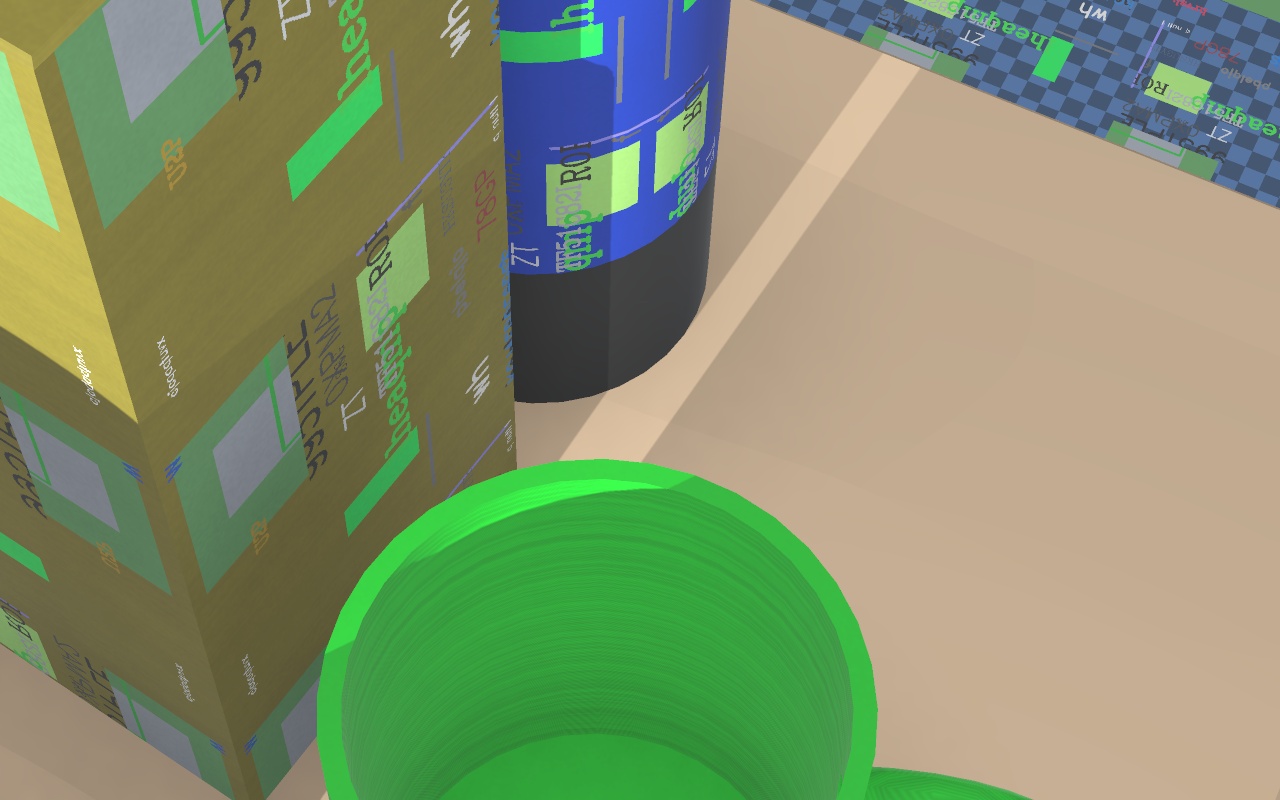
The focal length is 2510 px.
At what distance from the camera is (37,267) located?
26.8cm

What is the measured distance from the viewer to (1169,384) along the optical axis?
1.428 feet

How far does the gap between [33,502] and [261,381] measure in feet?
0.147

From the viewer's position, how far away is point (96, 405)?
0.290 meters

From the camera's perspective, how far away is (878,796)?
1.031 feet

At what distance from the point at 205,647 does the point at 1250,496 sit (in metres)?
0.184

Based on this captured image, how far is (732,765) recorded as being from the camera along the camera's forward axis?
1.262 feet

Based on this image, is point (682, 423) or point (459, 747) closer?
point (459, 747)

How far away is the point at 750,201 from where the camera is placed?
1.486 feet

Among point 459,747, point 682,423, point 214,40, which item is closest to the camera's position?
point 214,40

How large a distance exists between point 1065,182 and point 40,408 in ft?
0.718

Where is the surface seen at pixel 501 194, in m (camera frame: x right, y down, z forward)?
(-0.019, -0.029, 0.347)

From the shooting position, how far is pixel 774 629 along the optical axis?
33.7 cm

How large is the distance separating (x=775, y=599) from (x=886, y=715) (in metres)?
0.079

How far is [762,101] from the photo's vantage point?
465mm

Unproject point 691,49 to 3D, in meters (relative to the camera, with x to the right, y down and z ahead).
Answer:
(0.008, -0.051, 0.366)

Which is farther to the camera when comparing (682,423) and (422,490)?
(682,423)

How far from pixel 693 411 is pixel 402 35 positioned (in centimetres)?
14.8

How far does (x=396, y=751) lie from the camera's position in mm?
355

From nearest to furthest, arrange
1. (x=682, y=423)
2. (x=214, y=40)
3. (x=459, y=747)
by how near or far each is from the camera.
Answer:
(x=214, y=40)
(x=459, y=747)
(x=682, y=423)

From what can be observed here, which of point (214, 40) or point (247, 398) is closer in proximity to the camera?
point (214, 40)

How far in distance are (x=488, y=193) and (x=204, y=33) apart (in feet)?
0.303

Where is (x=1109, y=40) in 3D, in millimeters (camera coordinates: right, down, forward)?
(313, -240, 1670)
